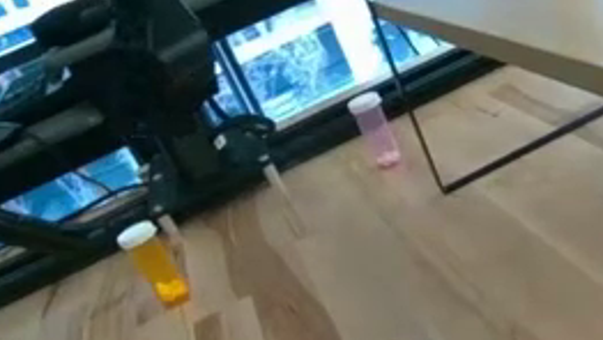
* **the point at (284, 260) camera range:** 0.568m
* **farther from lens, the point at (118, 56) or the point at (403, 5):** the point at (118, 56)
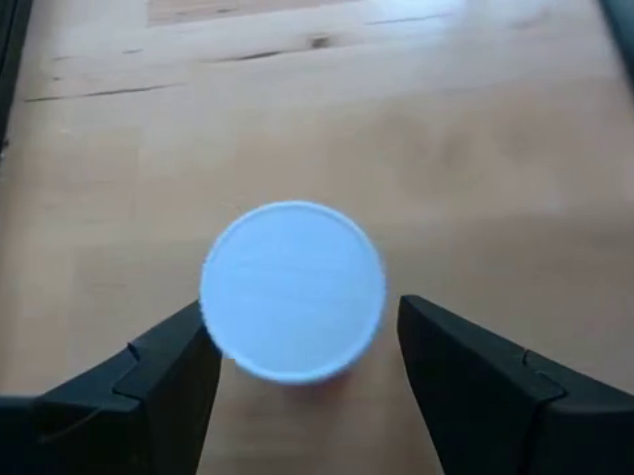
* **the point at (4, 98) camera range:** 0.155m
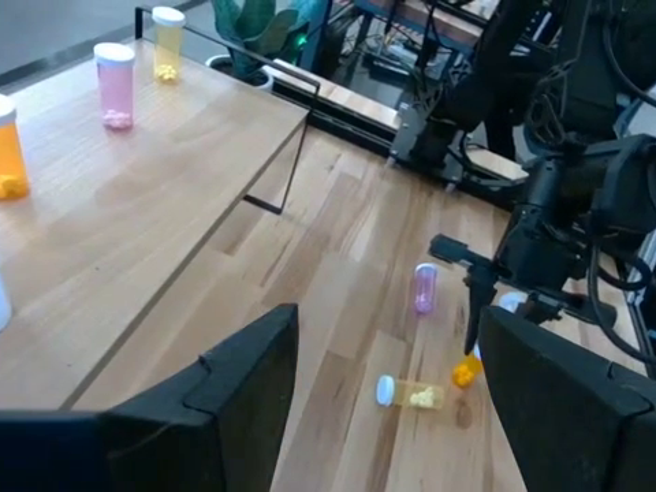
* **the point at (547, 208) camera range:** 0.389m
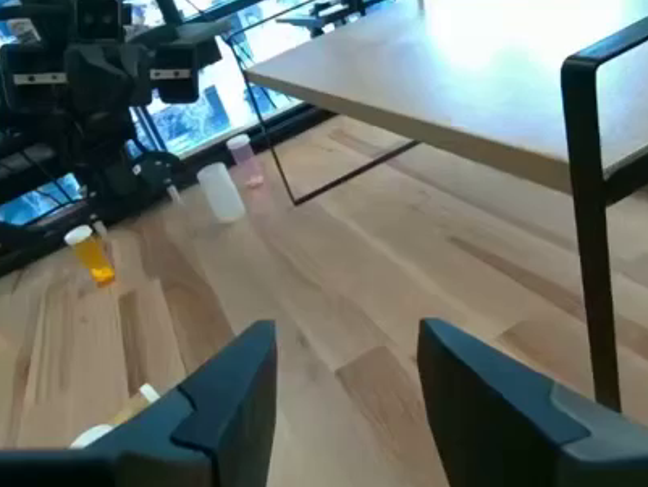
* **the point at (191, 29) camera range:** 0.570m
